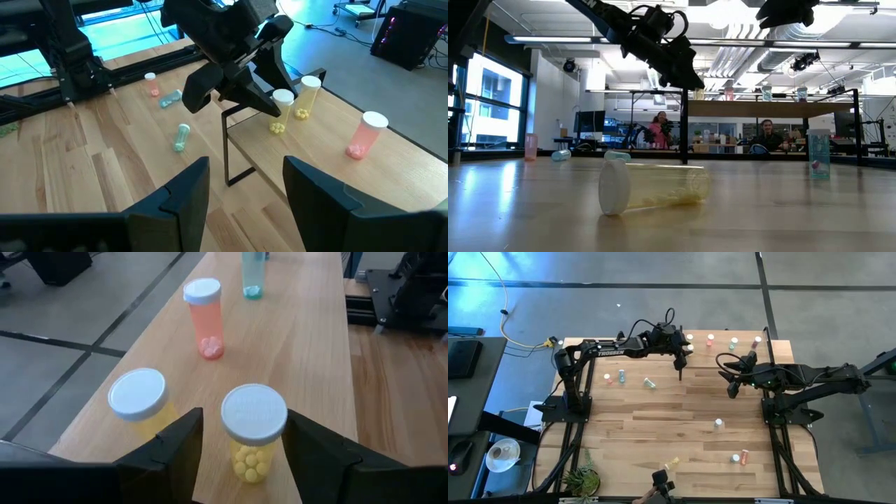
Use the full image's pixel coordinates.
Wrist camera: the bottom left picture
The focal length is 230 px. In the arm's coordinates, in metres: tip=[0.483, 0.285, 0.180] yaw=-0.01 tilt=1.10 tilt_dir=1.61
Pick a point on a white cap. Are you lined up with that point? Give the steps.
White cap: at (253, 412)
Spot straight below the gripper: (246, 419)
Offset right in the image ≈ 0.002 m
Offset up in the image ≈ -0.011 m (measured parallel to the ground, though from here the point appears above the landing spot)
Image right, in the arm's axes = (cos(yaw), sin(yaw)) = (cos(-0.01), sin(-0.01)) = (1.000, -0.010)
Image up, in the arm's axes = (-sin(yaw), cos(yaw)) = (0.010, 1.000)
Move = offset right × image right + offset up × image up = 0.002 × (1.000, -0.010) + (-0.011) × (0.010, 1.000) = (0.002, -0.011) m
Target = tip + move = (0.483, 0.285) + (0.002, -0.011) = (0.485, 0.274) m
Distance to move = √(0.002² + (-0.011)²) = 0.011 m
Lined up (within 0.02 m)? 0.011 < 0.02, so yes
